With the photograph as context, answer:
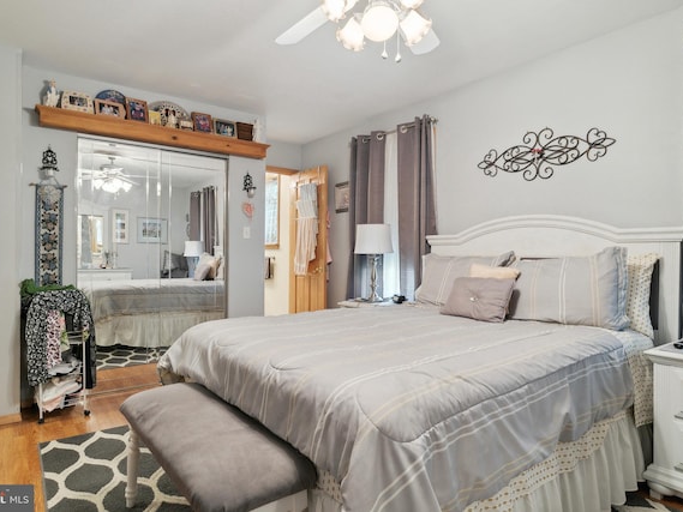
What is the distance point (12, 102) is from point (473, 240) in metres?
3.43

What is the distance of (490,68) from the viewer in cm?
315

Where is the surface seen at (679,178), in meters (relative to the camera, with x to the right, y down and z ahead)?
(1.91, -0.44, 2.37)

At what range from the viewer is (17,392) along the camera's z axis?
9.16 ft

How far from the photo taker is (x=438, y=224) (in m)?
3.70

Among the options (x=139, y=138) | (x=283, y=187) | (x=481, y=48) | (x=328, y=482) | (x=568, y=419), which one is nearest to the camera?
(x=328, y=482)

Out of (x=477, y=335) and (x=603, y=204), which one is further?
(x=603, y=204)

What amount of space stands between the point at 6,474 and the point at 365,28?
2732 mm

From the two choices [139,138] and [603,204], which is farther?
[139,138]

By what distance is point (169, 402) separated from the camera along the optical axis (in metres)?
1.65

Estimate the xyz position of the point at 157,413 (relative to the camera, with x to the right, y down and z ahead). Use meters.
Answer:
(-0.70, 0.60, 1.57)

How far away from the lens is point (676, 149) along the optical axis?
2.38m

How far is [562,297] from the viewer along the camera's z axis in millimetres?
2317

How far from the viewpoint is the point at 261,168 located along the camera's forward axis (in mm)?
4233

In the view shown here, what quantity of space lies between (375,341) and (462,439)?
2.16 feet

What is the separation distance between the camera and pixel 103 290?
133 inches

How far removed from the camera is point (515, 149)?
3153mm

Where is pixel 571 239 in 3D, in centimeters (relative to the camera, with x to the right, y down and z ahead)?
(149, -11, 272)

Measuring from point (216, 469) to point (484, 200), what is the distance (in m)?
2.86

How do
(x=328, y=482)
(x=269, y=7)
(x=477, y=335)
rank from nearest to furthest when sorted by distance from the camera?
(x=328, y=482), (x=477, y=335), (x=269, y=7)

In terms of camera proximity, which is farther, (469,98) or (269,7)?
(469,98)

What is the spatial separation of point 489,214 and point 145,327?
3.08 meters

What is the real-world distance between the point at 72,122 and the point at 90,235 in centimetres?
87
